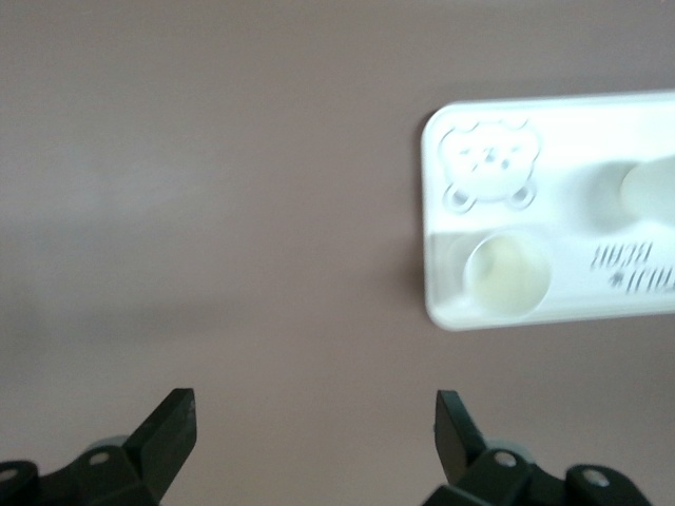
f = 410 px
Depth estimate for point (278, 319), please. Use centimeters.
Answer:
42.0 cm.
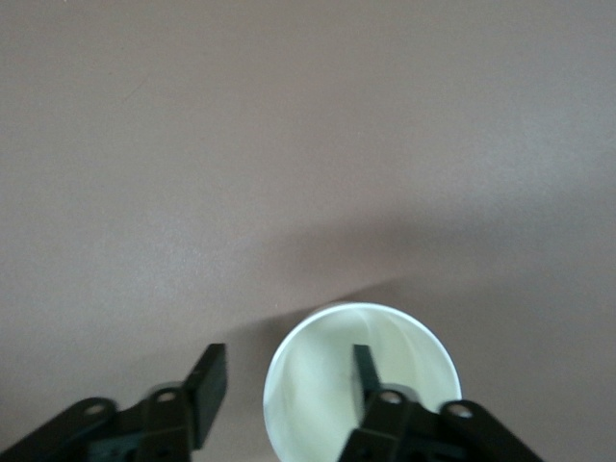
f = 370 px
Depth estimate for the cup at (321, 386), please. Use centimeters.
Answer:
21.0 cm.
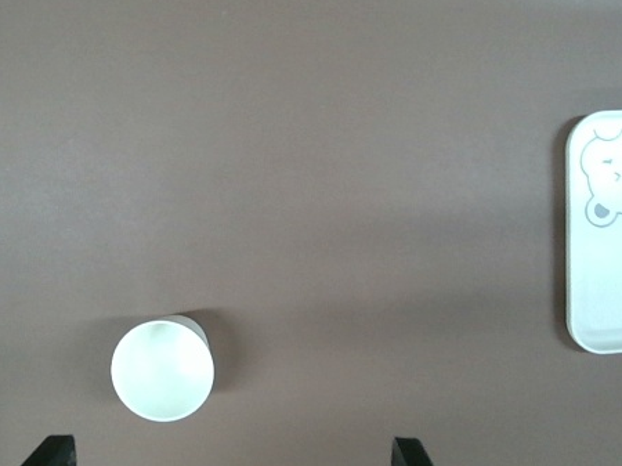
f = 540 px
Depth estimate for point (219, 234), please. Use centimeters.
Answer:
47.2 cm.
